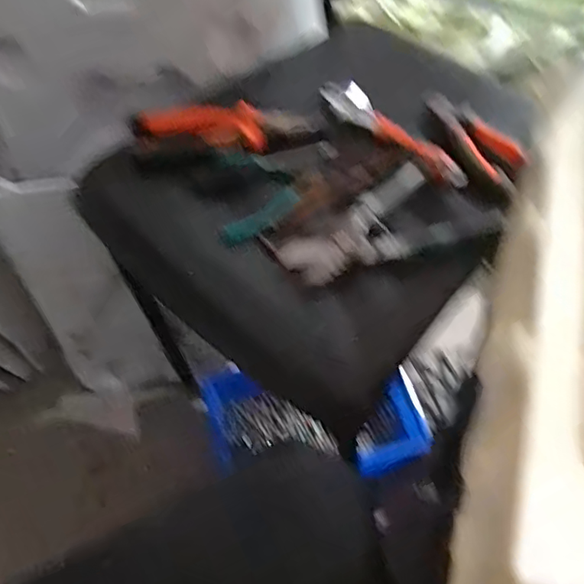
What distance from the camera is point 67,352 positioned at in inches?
35.82

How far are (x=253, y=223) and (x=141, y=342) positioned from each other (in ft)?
1.509

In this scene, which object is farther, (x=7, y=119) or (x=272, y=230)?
(x=7, y=119)

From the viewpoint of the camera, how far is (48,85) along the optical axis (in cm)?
72.7

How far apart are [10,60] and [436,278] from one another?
22.13 inches

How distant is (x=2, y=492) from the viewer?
3.280 ft

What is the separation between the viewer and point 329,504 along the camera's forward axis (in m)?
0.828

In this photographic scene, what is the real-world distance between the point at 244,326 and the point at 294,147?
0.205 meters

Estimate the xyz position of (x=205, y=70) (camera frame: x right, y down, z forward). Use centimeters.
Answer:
(-10.4, -26.8, 72.3)

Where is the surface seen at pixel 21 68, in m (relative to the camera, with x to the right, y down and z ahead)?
(-0.317, -0.261, 0.710)

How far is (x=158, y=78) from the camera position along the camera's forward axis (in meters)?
0.716

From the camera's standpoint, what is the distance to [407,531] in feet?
2.490

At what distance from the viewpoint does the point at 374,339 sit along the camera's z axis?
533mm

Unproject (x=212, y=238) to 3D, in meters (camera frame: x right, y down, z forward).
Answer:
(-0.074, -0.049, 0.543)

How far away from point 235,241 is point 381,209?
13.7cm

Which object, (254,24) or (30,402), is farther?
(30,402)

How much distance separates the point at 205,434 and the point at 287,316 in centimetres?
55.4

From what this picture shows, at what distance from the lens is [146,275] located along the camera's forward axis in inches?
24.12

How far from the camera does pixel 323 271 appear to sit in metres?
0.481

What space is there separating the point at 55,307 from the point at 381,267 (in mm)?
575

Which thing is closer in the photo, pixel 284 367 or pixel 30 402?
pixel 284 367

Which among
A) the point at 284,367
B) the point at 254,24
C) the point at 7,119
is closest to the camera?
the point at 284,367

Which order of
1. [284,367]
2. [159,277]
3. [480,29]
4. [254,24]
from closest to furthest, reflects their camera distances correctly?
[284,367], [159,277], [254,24], [480,29]
